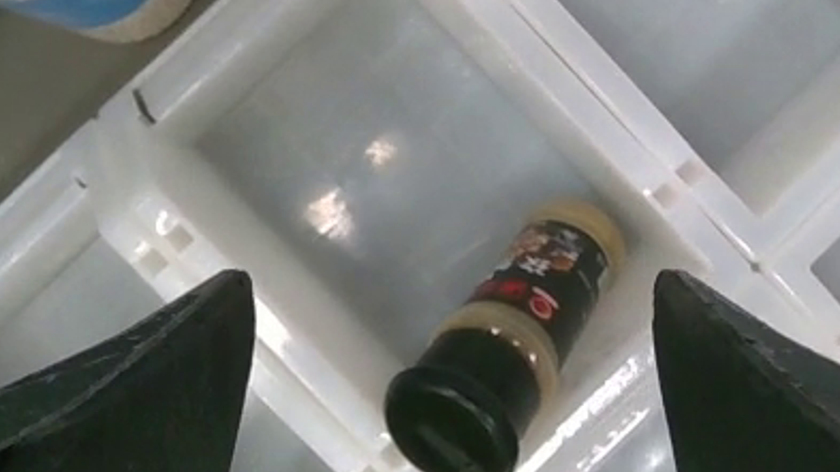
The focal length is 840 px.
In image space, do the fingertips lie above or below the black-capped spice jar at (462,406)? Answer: above
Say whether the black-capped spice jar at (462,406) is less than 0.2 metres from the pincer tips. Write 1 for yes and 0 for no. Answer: 1
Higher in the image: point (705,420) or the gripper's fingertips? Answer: the gripper's fingertips
